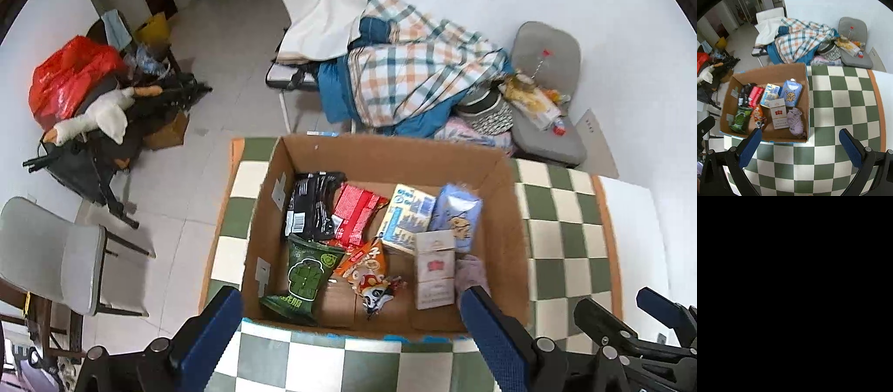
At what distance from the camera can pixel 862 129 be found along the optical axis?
286 mm

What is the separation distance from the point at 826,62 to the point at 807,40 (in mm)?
301

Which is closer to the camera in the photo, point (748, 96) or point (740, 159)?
point (740, 159)

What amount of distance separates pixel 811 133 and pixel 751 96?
282mm

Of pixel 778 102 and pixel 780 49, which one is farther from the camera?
pixel 780 49

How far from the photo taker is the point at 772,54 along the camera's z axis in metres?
0.913

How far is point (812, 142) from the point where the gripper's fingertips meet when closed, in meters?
0.220

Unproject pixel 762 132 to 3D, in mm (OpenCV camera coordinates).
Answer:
(-128, 131, 332)

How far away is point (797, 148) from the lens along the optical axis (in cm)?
30.2

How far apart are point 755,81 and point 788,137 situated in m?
0.276

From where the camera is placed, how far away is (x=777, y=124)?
31.2 centimetres

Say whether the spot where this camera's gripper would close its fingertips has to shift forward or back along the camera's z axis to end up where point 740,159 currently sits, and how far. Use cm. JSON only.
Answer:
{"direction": "back", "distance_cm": 6.9}

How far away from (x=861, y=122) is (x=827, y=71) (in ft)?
0.897

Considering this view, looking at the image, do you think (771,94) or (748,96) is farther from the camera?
(748,96)

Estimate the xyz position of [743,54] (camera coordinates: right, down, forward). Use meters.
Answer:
(-1.148, -0.961, 1.667)

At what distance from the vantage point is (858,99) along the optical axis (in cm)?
33.3

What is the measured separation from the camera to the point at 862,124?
0.965 feet

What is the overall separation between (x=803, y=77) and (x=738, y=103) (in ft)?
1.051

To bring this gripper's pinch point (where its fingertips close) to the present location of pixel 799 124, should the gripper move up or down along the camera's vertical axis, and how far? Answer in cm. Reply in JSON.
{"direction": "down", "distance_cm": 4.1}

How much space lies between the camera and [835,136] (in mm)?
299

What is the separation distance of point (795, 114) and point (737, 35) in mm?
3754

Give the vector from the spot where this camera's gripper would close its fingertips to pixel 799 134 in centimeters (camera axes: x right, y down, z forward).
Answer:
(0.4, 7.2, 15.0)

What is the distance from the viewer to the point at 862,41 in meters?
0.730

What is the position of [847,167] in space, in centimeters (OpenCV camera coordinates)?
(20.2, 27.0, 24.2)

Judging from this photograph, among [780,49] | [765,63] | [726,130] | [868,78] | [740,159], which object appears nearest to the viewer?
[740,159]

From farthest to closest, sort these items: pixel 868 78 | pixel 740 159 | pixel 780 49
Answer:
1. pixel 780 49
2. pixel 868 78
3. pixel 740 159

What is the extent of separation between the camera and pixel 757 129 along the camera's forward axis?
10.2cm
